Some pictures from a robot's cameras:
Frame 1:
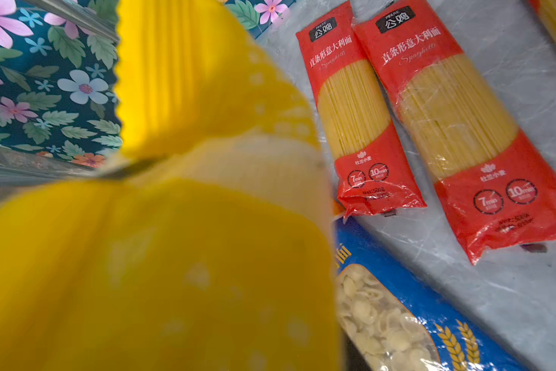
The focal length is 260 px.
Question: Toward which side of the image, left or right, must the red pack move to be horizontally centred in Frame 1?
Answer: left

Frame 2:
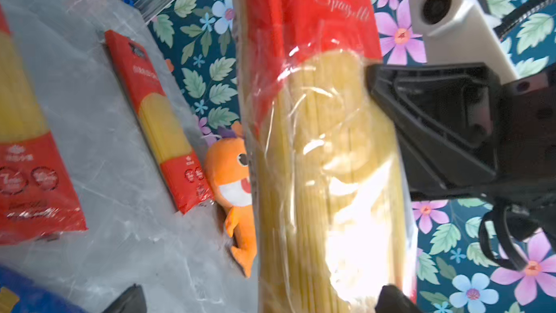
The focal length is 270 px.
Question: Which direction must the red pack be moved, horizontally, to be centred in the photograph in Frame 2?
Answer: right

